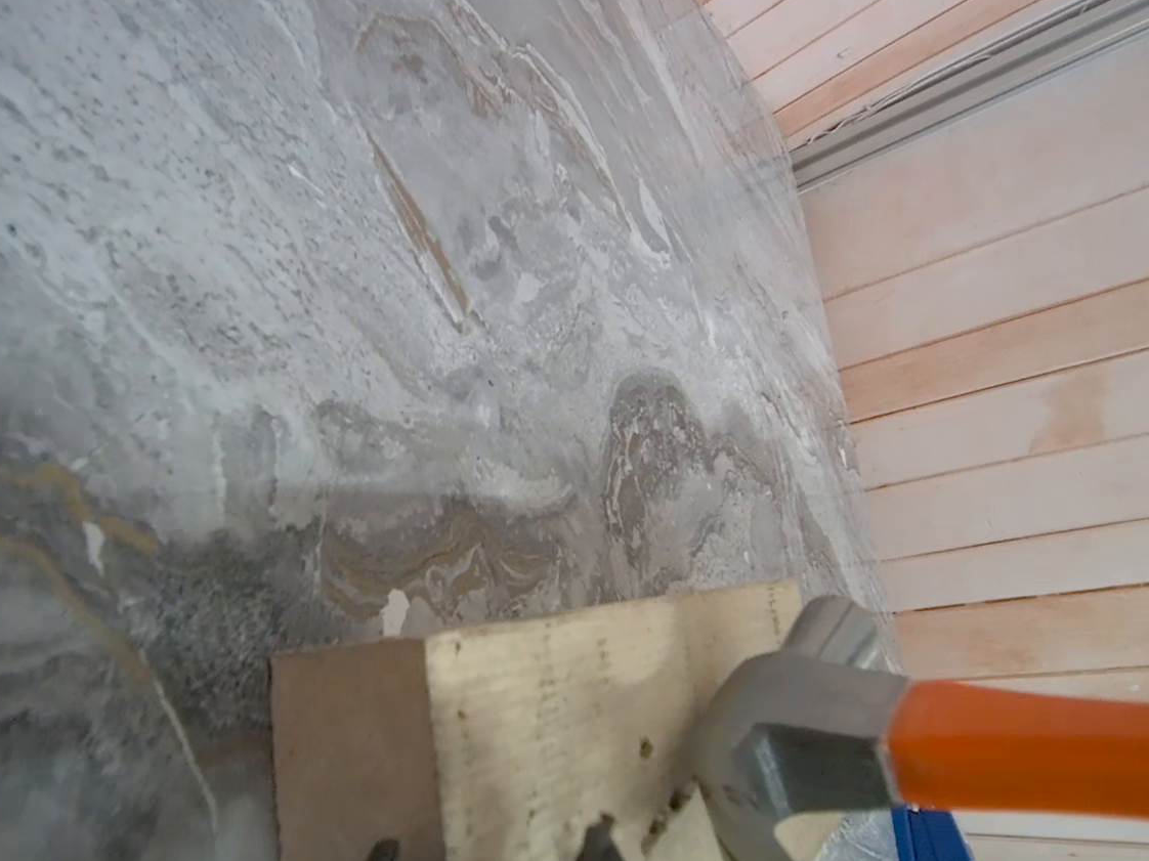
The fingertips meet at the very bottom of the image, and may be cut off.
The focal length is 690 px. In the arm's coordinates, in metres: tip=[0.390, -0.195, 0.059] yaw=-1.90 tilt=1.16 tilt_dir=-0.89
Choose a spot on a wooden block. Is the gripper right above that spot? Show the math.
Wooden block: pixel (472, 739)
Spot straight below the gripper: (480, 858)
Offset right in the picture ≈ -0.002 m
Offset up in the picture ≈ 0.014 m
Picture right, in the arm's axes = (cos(yaw), sin(yaw)) = (cos(-1.90), sin(-1.90)) = (-0.323, -0.946)
Picture up, in the arm's axes = (-sin(yaw), cos(yaw)) = (0.946, -0.323)
Move = offset right × picture right + offset up × picture up = -0.002 × (-0.323, -0.946) + 0.014 × (0.946, -0.323) = (0.014, -0.003) m
Goal = tip + move = (0.390, -0.195) + (0.014, -0.003) = (0.404, -0.198) m
Length of the move = √(0.014² + (-0.003)²) = 0.014 m
Lined up (within 0.02 m)? 0.014 < 0.02, so yes
